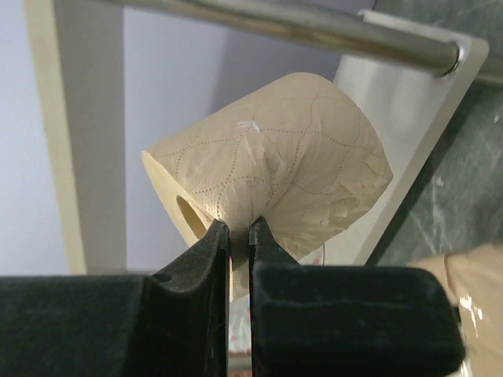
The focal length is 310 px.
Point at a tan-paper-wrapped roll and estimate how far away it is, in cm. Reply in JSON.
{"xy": [292, 156], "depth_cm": 15.0}
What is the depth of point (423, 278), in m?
0.04
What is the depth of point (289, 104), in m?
0.17
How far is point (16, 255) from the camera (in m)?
0.56
